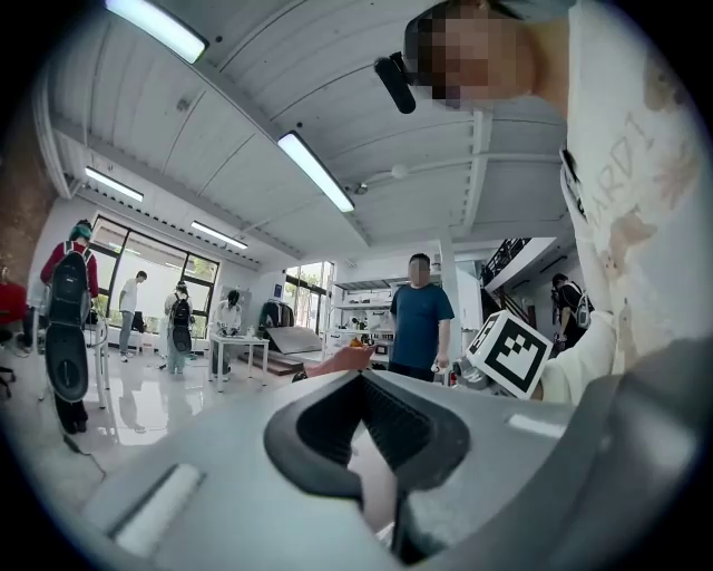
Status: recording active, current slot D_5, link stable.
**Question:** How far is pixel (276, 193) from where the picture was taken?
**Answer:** 2.19 m

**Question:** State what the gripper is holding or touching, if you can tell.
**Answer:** Nothing clearly visible in its grip.

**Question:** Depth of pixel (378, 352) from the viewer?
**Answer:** 2.62 m

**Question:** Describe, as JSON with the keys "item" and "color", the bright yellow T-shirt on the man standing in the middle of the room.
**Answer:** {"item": "T-shirt", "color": "dark blue, not bright yellow"}

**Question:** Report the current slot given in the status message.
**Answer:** D_5

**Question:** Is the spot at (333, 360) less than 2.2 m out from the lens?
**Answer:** yes

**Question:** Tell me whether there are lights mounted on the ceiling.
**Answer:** Yes, there are.

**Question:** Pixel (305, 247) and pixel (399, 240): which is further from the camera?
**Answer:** pixel (305, 247)

